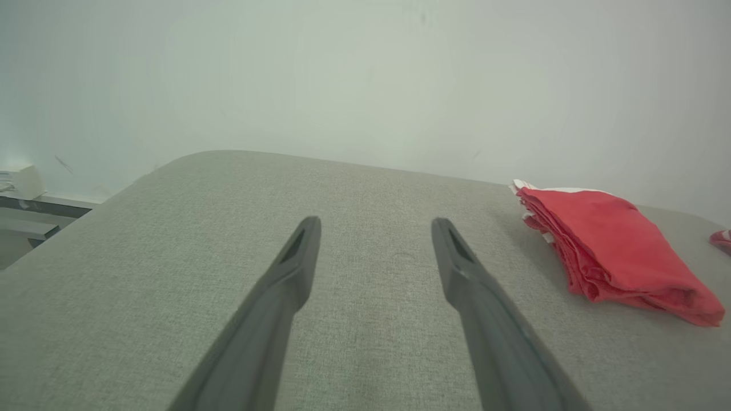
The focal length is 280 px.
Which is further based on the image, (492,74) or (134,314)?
(492,74)

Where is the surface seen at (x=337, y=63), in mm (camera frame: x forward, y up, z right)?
(560, 315, -58)

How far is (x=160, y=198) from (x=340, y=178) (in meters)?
0.23

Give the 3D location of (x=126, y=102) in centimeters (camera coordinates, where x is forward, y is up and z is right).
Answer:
(59.9, 25.8, -53.8)

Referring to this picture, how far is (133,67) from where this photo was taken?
1.843 feet

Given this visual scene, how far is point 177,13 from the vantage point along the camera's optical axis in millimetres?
515

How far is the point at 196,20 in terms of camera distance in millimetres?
522

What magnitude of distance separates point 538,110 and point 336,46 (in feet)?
1.48

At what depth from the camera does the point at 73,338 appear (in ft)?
0.60

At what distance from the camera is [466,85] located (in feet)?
1.89

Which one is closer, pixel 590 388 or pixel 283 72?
pixel 590 388

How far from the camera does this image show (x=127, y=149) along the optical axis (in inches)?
25.86

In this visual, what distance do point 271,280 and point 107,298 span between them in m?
0.23

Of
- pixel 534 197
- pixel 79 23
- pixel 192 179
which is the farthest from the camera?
pixel 79 23

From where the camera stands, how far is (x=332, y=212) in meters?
0.33

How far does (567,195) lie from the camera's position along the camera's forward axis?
0.999 ft

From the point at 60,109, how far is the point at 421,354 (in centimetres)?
92.8

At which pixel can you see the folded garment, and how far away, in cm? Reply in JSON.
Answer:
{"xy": [611, 245], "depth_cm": 25.6}
